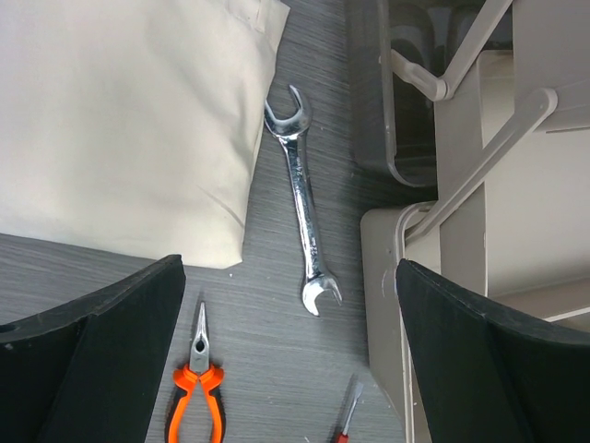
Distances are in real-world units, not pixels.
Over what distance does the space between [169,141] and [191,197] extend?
4.7 cm

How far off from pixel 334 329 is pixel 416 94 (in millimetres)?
259

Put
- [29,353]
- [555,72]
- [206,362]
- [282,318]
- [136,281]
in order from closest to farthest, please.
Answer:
[29,353] → [136,281] → [555,72] → [206,362] → [282,318]

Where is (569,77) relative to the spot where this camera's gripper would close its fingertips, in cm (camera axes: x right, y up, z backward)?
(12.0, 8.0, -0.4)

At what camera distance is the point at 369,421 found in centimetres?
40.7

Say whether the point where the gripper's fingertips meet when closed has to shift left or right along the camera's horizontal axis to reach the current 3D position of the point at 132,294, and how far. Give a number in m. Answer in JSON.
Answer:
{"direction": "left", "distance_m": 0.043}

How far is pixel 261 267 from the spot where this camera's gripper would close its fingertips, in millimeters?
211

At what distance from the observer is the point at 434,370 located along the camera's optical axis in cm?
10.9

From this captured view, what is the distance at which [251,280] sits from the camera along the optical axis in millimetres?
355

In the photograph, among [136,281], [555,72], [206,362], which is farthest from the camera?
[206,362]

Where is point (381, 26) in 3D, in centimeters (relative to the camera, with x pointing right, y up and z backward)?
(6.1, 13.9, -25.4)

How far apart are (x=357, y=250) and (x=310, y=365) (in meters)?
0.132

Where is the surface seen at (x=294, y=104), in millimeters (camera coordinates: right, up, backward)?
(-1, 113, -344)

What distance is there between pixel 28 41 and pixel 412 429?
1.324 feet

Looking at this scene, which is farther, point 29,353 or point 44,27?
point 44,27

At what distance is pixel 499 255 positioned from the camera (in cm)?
27.5

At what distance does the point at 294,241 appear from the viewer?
1.184 feet

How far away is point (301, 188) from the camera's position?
352 millimetres

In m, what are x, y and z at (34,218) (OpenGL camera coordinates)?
(-0.196, 0.004, -0.269)

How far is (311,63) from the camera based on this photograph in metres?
0.343

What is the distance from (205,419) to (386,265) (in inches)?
9.48

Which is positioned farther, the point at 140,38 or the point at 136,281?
the point at 140,38

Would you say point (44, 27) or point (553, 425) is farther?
point (44, 27)

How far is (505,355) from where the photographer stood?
73mm

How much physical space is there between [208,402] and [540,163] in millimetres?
350

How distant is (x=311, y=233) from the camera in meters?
0.359

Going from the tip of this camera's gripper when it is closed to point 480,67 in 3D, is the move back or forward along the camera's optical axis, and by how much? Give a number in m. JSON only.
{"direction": "forward", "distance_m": 0.052}
